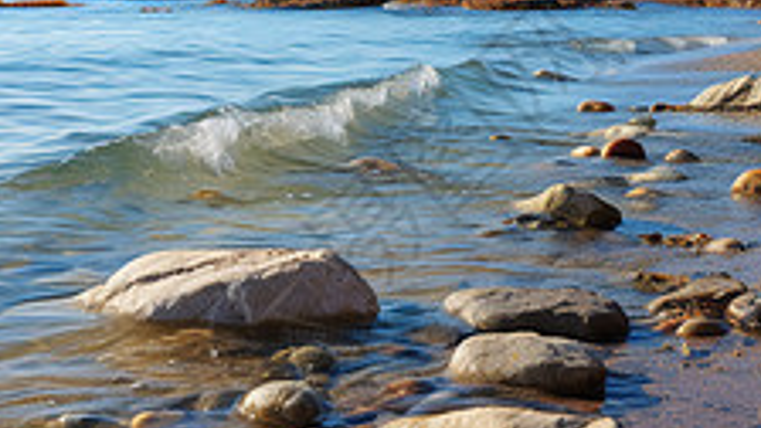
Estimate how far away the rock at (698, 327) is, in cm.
421.5
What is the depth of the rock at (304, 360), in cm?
403.9
